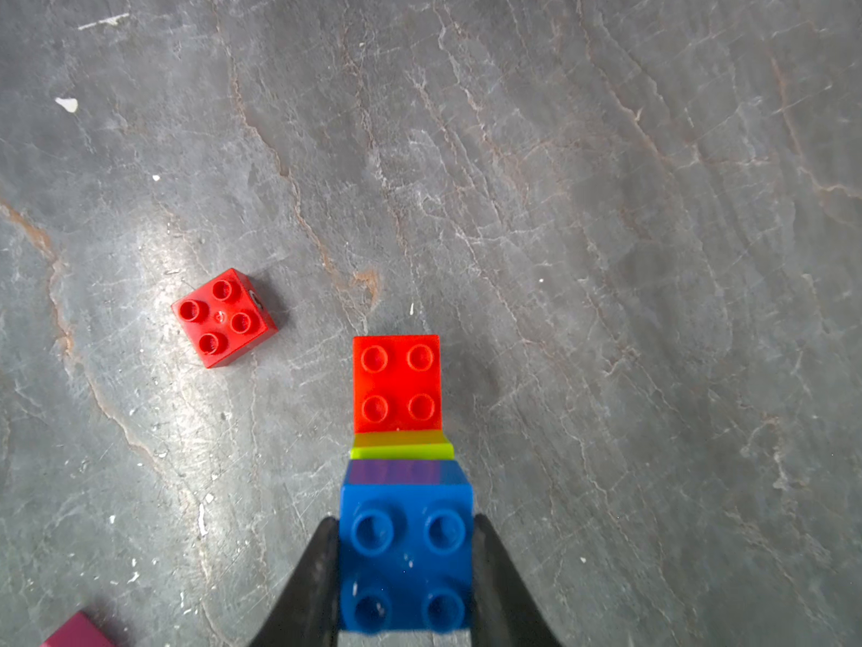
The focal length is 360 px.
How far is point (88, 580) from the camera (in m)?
0.171
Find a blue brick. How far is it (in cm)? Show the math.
Pixel: (404, 532)
Opposite edges: (339, 546), (470, 546)
Apparent span = 470 - 339 = 131 px
True span ≈ 3.0 cm
Depth = focal length · true span / apparent span = 360 · 3.0 / 131 = 8.2 cm
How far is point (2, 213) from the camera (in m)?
0.178
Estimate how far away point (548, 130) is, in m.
0.201
